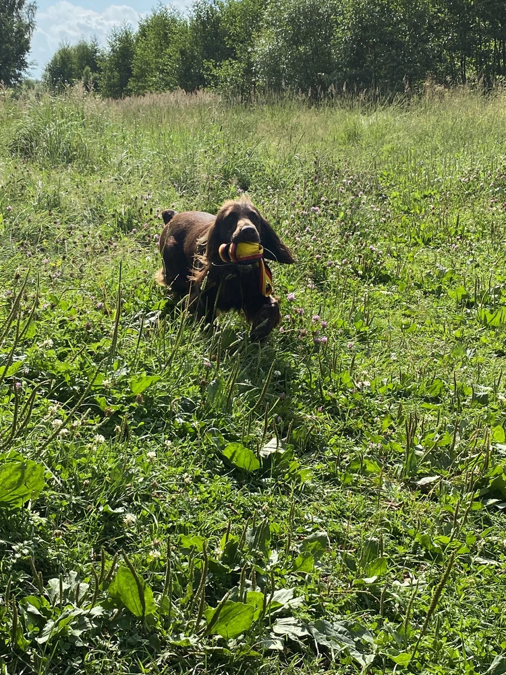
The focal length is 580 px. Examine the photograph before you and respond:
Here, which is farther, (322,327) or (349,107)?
(349,107)

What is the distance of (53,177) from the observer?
19.8ft

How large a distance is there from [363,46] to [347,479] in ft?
60.4

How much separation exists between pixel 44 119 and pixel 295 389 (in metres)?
5.54

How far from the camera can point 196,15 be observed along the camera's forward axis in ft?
101

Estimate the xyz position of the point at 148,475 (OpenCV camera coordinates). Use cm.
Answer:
(-41, 55, 231)

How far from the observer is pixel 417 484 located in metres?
2.64

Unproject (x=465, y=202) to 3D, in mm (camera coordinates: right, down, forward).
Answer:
(2401, -1518, 6582)

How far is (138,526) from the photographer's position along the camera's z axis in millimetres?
2113

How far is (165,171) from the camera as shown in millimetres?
6590

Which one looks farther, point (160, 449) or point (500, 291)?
point (500, 291)

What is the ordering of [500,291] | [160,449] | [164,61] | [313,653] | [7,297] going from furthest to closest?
1. [164,61]
2. [500,291]
3. [7,297]
4. [160,449]
5. [313,653]

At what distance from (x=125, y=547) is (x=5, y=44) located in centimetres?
4166

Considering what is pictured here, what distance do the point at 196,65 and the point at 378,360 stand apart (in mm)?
31396

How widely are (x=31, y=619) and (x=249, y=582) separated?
0.70 metres

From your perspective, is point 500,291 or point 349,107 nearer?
point 500,291

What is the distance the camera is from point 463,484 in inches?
102

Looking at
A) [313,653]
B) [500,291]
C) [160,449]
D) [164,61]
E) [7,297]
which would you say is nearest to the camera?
[313,653]

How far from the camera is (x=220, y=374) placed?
294 cm

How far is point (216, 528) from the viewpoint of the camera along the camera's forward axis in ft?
7.20

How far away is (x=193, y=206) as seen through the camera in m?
5.77

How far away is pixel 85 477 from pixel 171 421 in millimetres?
590

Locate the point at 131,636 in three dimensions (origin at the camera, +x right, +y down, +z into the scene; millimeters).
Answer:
(-365, 894, 1748)
